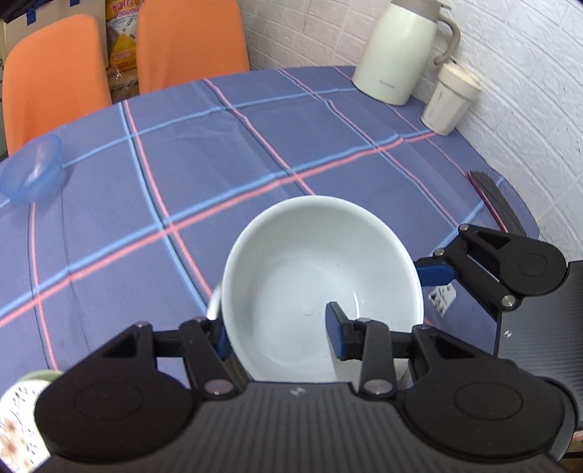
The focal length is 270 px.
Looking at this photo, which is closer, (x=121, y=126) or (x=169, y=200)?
(x=169, y=200)

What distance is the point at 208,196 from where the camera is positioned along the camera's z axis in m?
0.252

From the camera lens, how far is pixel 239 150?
0.974ft

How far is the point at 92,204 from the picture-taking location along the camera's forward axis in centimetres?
21.4

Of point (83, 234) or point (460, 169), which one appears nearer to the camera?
point (83, 234)

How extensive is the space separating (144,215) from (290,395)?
22.8 centimetres

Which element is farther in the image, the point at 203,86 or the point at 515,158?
the point at 515,158

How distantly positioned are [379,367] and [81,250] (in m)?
0.253

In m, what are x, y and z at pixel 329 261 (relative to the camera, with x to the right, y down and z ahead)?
(0.016, 0.011, 0.156)

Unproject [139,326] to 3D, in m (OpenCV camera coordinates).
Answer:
(-0.060, 0.032, 0.085)

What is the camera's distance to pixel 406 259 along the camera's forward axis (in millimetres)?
137

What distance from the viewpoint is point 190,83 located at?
0.367 m

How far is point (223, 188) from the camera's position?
0.261 m

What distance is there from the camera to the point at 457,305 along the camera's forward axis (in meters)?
0.245

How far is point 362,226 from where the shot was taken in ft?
0.463

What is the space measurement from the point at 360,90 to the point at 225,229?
1.380ft

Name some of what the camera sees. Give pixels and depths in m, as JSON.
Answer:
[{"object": "white bowl", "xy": [321, 262], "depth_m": 0.156}]

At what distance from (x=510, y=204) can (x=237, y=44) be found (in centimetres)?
88.2
